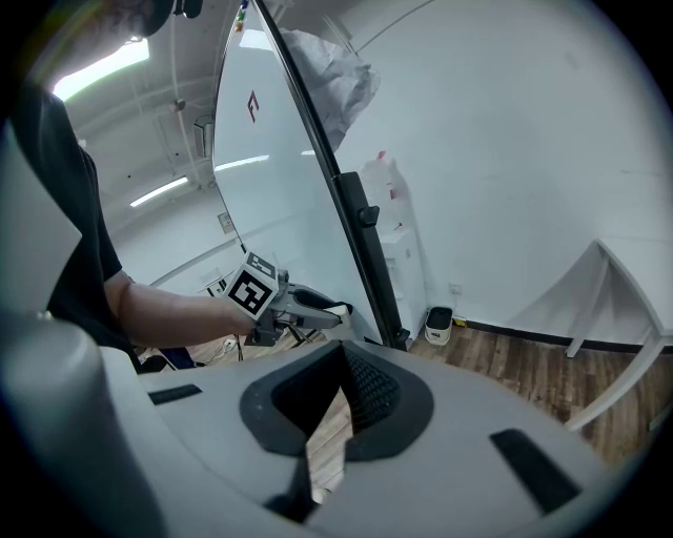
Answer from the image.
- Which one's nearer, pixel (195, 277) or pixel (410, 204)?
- It looks like pixel (410, 204) is nearer.
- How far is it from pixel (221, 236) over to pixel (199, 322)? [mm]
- I get 4649 millimetres.
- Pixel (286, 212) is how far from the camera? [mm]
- I'd say 335 millimetres.
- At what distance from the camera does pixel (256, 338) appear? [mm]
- Roughly 260 millimetres from the viewpoint.
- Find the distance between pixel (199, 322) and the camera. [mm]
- Looks like 208 millimetres.
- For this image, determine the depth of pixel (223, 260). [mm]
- Around 3742 millimetres.
